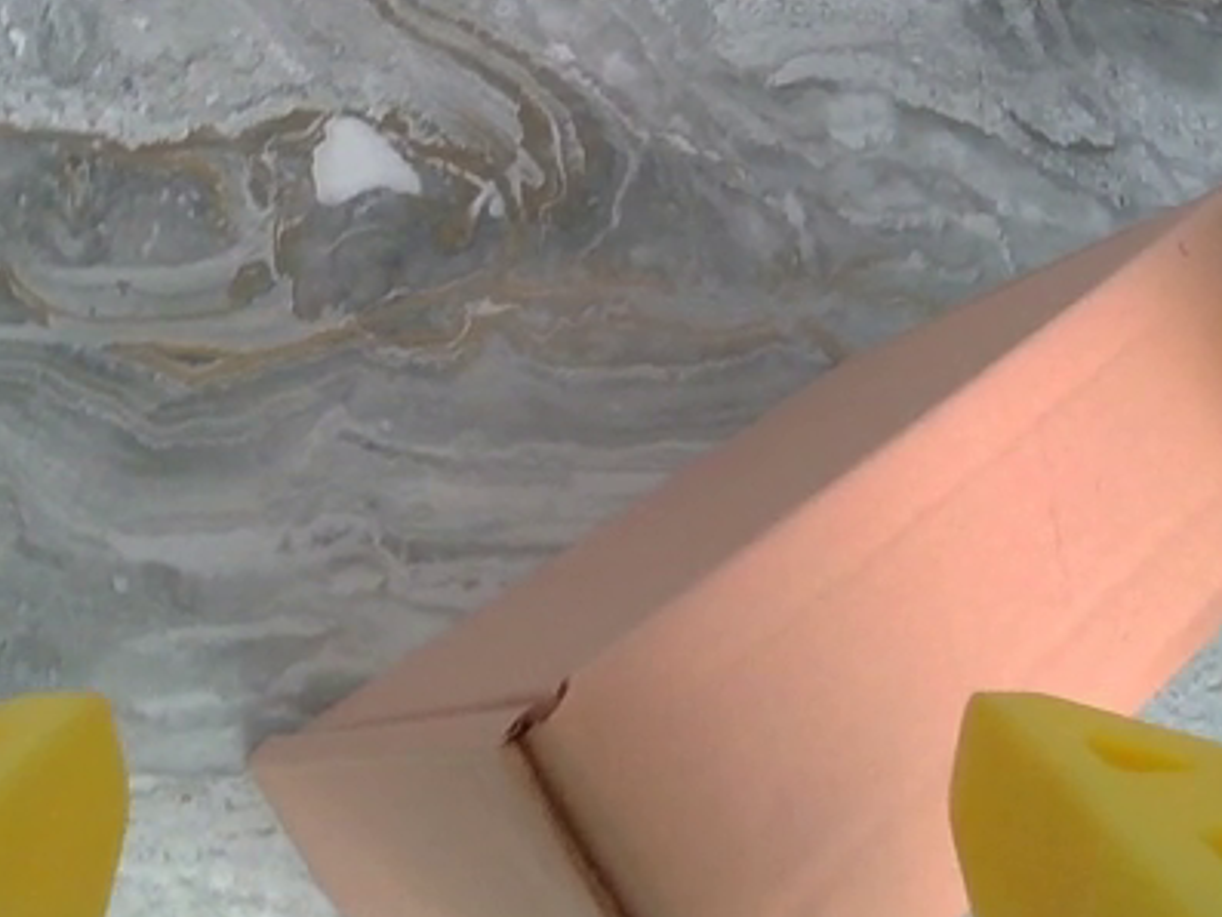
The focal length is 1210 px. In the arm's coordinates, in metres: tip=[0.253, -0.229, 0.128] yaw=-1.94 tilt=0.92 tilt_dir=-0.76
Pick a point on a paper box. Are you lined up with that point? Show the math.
Paper box: at (638, 810)
Going straight down, the gripper lands at: (388, 768)
Offset right in the image ≈ 0.015 m
Offset up in the image ≈ -0.004 m
Image right, in the arm's axes = (cos(yaw), sin(yaw)) = (cos(-1.94), sin(-1.94)) = (-0.361, -0.933)
Image up, in the arm's axes = (-sin(yaw), cos(yaw)) = (0.933, -0.361)
Move = offset right * image right + offset up * image up = 0.015 * (-0.361, -0.933) + (-0.004) * (0.933, -0.361) = (-0.009, -0.013) m
New position = tip + move = (0.253, -0.229) + (-0.009, -0.013) = (0.244, -0.242) m
Length of the move = sqrt((-0.009)^2 + (-0.013)^2) = 0.016 m
Lined up (within 0.02 m)? 0.016 < 0.02, so yes
